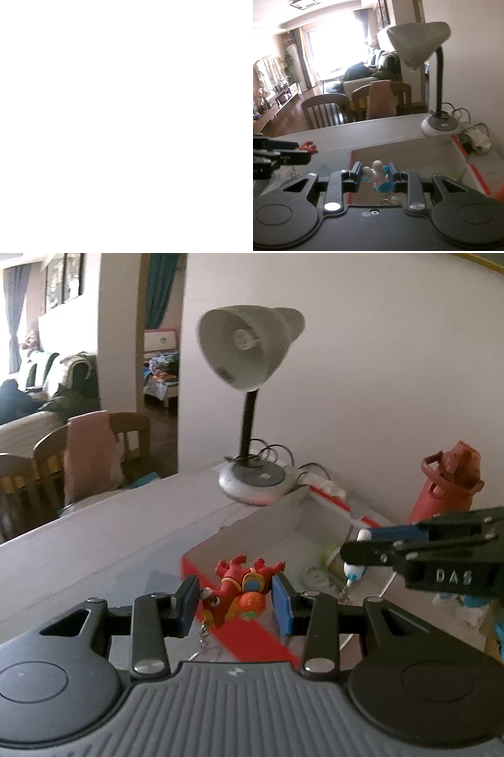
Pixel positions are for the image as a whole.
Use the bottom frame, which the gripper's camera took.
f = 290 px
Prompt: From the camera, how far is the grey desk lamp seen at x=251, y=356?
A. 739 millimetres
B. 216 millimetres
C. 400 millimetres
Response: C

Prompt: Please determine how far apart the red-edged cardboard box seen at x=276, y=520 and the red bottle seen at x=445, y=485 are.
A. 1291 millimetres
B. 595 millimetres
C. 275 millimetres
Response: C

Prompt: Which is further off, the red bottle seen at x=445, y=485 or the red toy figure keychain seen at x=239, y=594?
A. the red toy figure keychain
B. the red bottle
Response: B

Prompt: Judging from the image, how far is the surface at x=250, y=580 from the red toy figure keychain seen at x=239, y=594?
Response: 9 millimetres

Prompt: The grey desk lamp seen at x=251, y=356 is how far from the surface at x=395, y=431?
A. 249 millimetres
B. 920 millimetres
C. 385 millimetres
D. 595 millimetres
Response: C

Prompt: How far is the red-edged cardboard box seen at x=276, y=520 from where the picture was taken?
A. 465 millimetres
B. 726 millimetres
C. 1135 millimetres
D. 1773 millimetres
Response: A

Prompt: Out of the surface at x=395, y=431 and the surface at x=111, y=326, which is closer in?
A. the surface at x=395, y=431
B. the surface at x=111, y=326
Response: A

